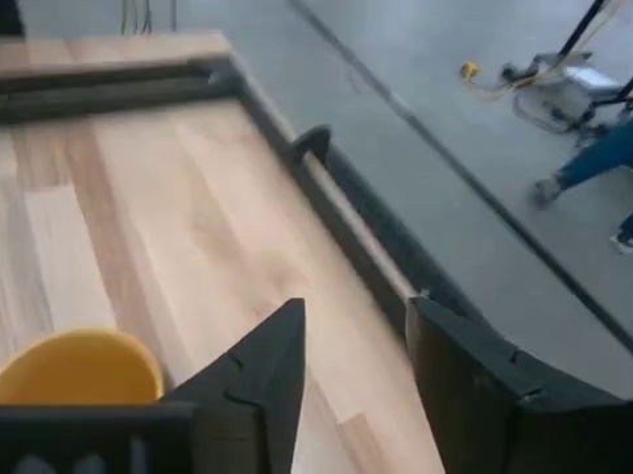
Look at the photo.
Question: How far from the camera would you say the spot at pixel [476, 210] is?
Answer: 2.03 m

Question: Is the distance from the camera to the spot at pixel [369, 436] greater than the distance to the spot at pixel [125, 254]?
Answer: No

Question: What distance is the spot at pixel [58, 296] from the camera at?
Answer: 0.36 m

